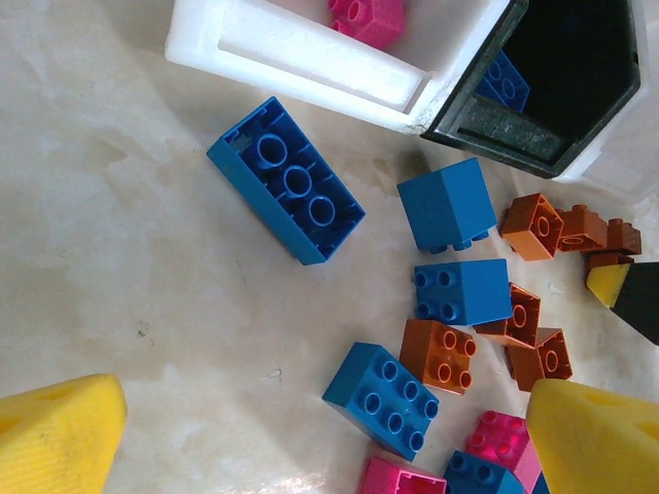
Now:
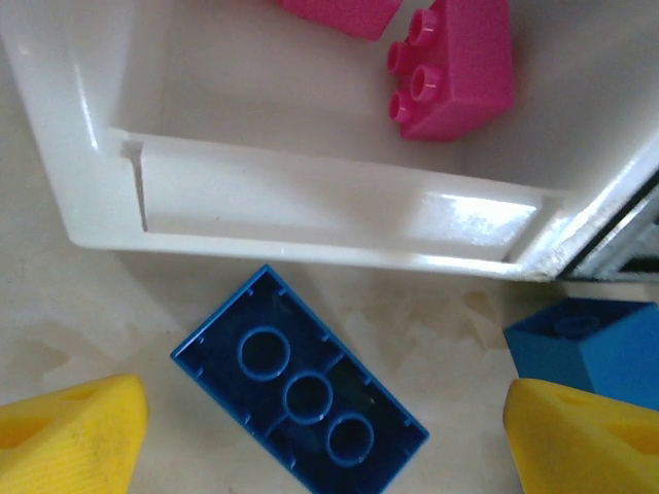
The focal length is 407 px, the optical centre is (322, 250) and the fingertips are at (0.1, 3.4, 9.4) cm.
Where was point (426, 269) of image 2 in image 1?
[362, 116]
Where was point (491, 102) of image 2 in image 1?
[393, 27]
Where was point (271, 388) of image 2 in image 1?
[275, 175]
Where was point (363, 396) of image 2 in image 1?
[327, 189]
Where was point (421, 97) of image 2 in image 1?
[355, 19]
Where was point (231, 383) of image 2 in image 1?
[252, 166]
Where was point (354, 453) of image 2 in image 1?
[324, 219]
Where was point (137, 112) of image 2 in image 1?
out of view
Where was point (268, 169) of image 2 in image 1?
[291, 22]
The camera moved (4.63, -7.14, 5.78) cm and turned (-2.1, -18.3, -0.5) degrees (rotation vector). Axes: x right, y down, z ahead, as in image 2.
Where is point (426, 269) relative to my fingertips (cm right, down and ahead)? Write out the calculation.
In image 1: (362, 116)
Lens distortion: small
Without the rotation = (362, 116) rotated by (2.1, 18.3, 0.5) degrees = (505, 87)
Parallax in y = 87 - 269 = -182 px
Pixels from centre = 87 - 250 = -163 px
Depth = (focal length * move down - pixels from centre * move ahead) / parallax = (407 * (-7.14) - (-163) * 5.78) / (-182) = (-2905.98 - (-942.14)) / (-182) = -1963.84 / (-182) = 10.8 cm
Right of the camera = (x - centre x) * depth / focal length = (426 - 322) * 10.8 / 407 = 2.8 cm
Down from the camera = (y - centre y) * depth / focal length = (269 - 250) * 10.8 / 407 = 0.5 cm
From the fingertips = (right, down, depth) - fingertips = (2.8, 0.5, 10.8) - (0.1, 3.4, 9.4) = (2.7, -2.9, 1.4) cm
Is that point where the fingertips would close? no
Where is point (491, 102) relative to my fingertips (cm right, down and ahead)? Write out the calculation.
In image 1: (393, 27)
Lens distortion: small
Without the rotation = (393, 27) rotated by (2.1, 18.3, 0.5) degrees = (546, -20)
Parallax in y = -20 - 102 = -122 px
Pixels from centre = -20 - 250 = -270 px
Depth = (focal length * move down - pixels from centre * move ahead) / parallax = (407 * (-7.14) - (-270) * 5.78) / (-122) = (-2905.98 - (-1560.6)) / (-122) = -1345.38 / (-122) = 11.0 cm
Right of the camera = (x - centre x) * depth / focal length = (491 - 322) * 11.0 / 407 = 4.6 cm
Down from the camera = (y - centre y) * depth / focal length = (102 - 250) * 11.0 / 407 = -4.0 cm
From the fingertips = (right, down, depth) - fingertips = (4.6, -4.0, 11.0) - (0.1, 3.4, 9.4) = (4.5, -7.4, 1.6) cm
Is that point where the fingertips would close? no
